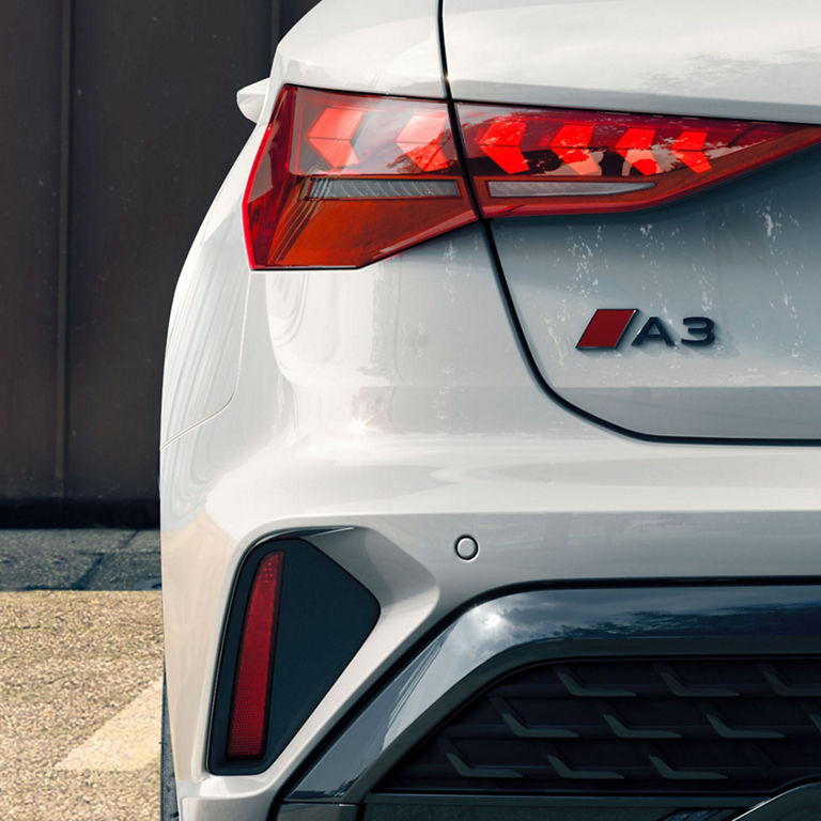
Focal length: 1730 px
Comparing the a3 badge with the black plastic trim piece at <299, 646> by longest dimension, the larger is the black plastic trim piece.
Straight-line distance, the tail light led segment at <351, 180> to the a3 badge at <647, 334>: 32 cm.
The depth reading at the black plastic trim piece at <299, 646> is 166 cm.
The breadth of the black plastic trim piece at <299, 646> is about 12 cm.
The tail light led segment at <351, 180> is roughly 21 cm across.
